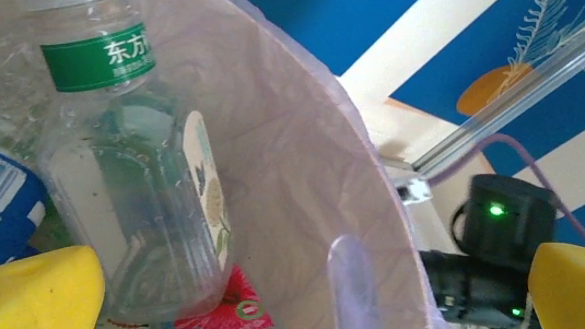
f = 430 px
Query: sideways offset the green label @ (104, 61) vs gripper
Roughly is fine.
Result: 8 centimeters to the left, approximately.
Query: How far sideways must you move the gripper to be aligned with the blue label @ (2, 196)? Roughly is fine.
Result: It's 12 centimeters to the left.
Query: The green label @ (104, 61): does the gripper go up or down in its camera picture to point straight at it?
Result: The answer is up.
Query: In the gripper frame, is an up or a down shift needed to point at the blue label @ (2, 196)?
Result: Shift down.
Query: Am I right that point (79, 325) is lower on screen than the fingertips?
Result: Yes.
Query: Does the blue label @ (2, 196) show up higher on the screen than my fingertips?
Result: Yes.
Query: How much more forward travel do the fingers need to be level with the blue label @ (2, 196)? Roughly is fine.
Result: Looks like 6 centimeters.
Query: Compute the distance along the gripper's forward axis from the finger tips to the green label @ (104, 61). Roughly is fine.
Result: Approx. 8 centimeters.
